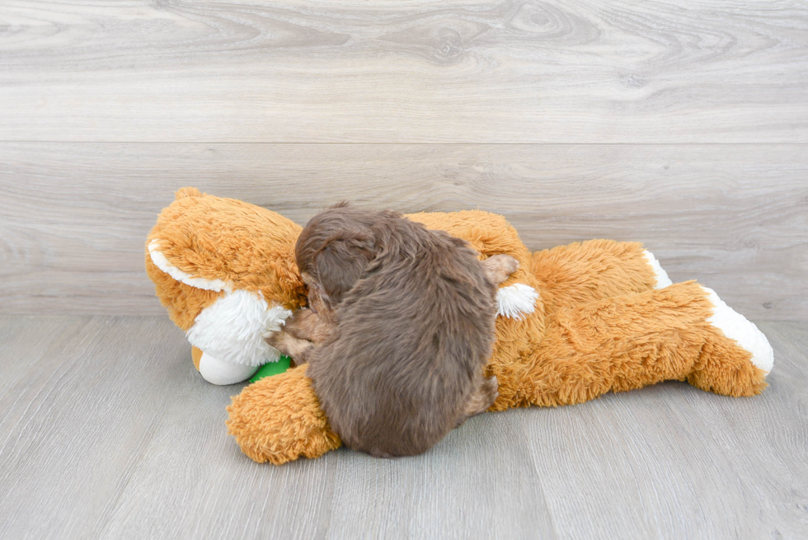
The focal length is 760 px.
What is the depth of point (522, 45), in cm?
83.9
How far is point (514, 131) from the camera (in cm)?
86.8
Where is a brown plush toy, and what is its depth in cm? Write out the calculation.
Position in the image: (537, 321)
Endpoints: (162, 297), (770, 346)
Size in pixels = √((770 − 162)² + (346 − 297)²) = 610 px
Real size ≈ 62.0 cm
Depth = focal length × real size ÷ size in pixels = 760 × 62.0 ÷ 610 = 77.2 cm
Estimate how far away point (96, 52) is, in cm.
85.0
